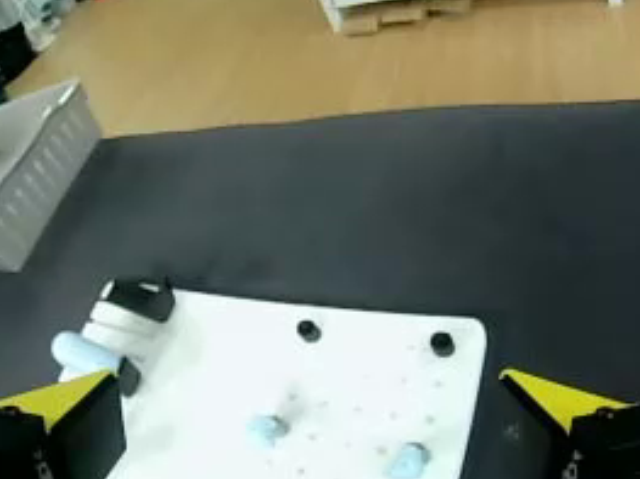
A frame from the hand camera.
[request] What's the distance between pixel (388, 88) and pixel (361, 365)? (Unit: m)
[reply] 1.50 meters
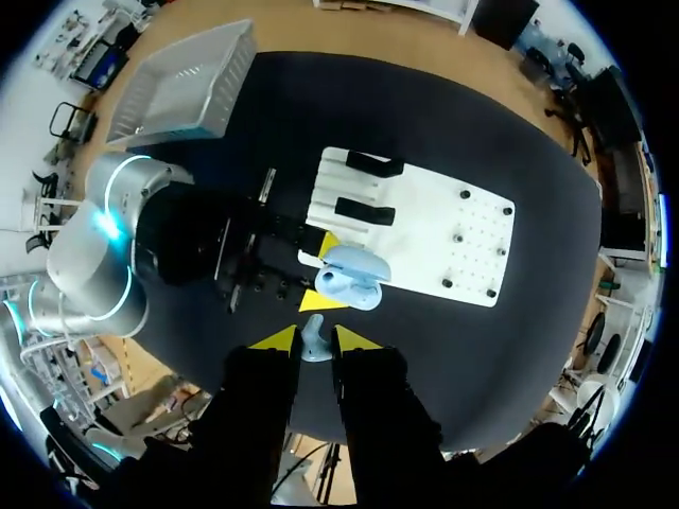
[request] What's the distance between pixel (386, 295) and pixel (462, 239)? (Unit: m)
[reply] 0.12 meters
